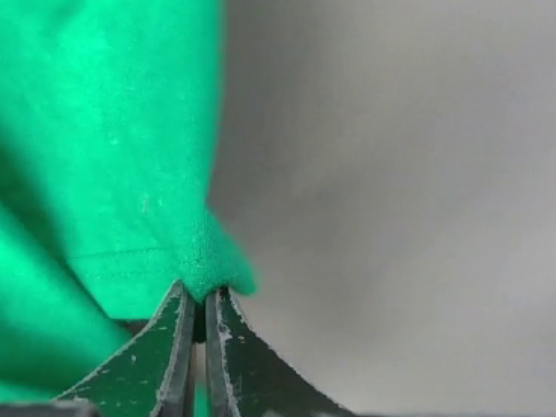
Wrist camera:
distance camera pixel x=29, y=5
around 17.3 centimetres
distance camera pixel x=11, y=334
around 18.4 centimetres
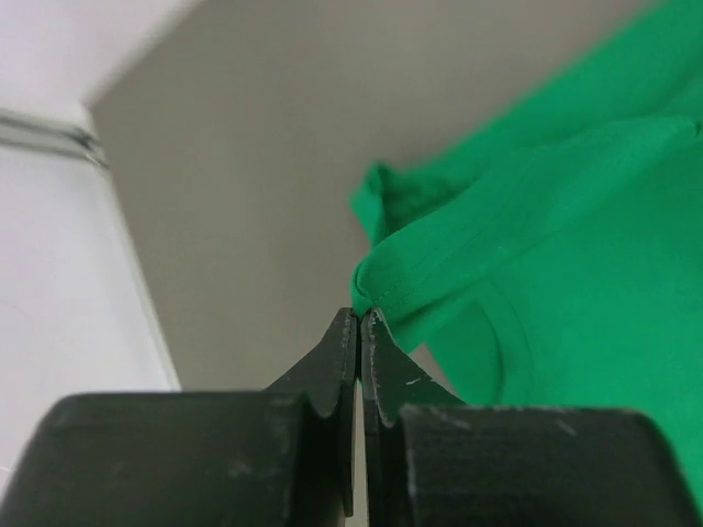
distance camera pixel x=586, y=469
around 3.0 centimetres
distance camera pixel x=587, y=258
around 25.3 centimetres
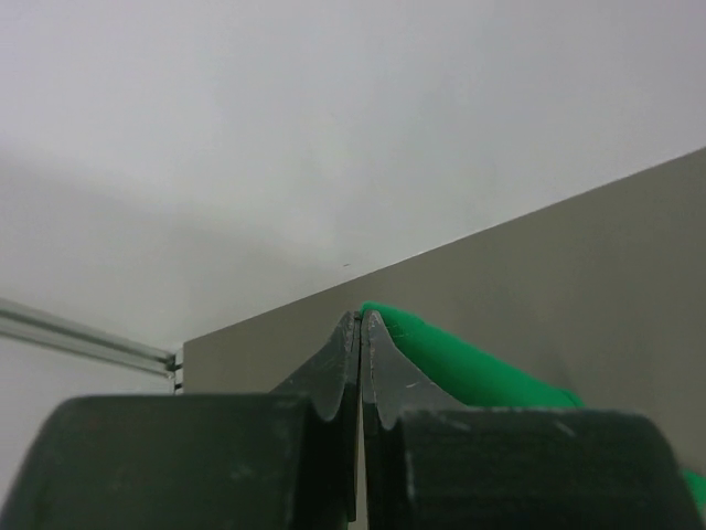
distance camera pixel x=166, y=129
around 32.1 centimetres
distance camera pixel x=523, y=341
around 45.7 centimetres
